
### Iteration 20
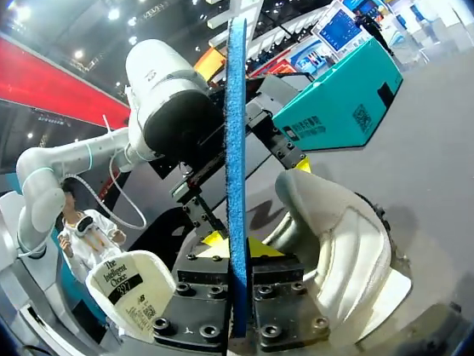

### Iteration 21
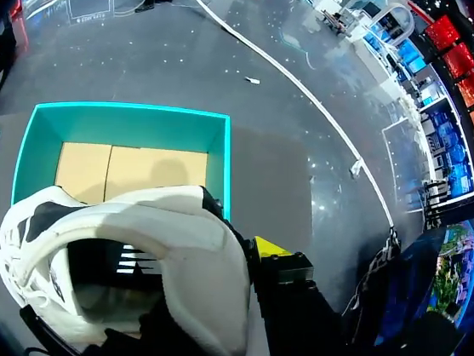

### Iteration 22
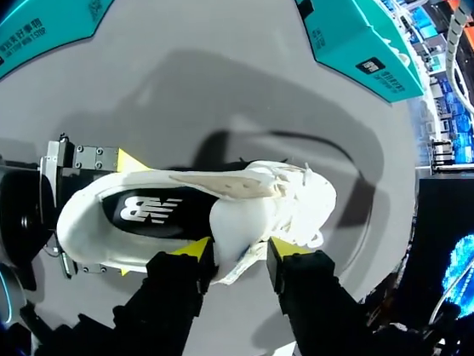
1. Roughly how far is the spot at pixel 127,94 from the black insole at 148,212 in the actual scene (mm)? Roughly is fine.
148
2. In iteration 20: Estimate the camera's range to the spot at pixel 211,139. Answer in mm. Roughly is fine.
176
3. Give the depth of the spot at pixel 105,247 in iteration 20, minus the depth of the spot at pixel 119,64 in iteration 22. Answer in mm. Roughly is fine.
786
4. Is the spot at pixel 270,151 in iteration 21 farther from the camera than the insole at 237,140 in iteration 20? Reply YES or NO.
YES
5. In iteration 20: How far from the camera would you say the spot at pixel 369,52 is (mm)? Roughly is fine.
251
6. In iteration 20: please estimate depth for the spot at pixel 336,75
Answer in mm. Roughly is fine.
248
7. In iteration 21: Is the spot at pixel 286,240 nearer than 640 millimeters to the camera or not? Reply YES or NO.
YES
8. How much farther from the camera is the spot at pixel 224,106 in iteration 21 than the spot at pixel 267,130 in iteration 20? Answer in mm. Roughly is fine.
265
